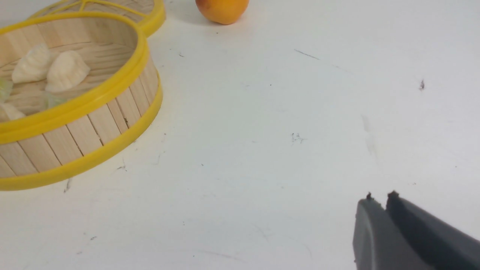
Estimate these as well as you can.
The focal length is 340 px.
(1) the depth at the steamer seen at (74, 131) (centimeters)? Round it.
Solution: Estimated at 28 centimeters.
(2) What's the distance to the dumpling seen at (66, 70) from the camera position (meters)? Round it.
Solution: 0.36 meters, roughly.
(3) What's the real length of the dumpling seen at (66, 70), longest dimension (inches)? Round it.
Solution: Around 2 inches, longest side.
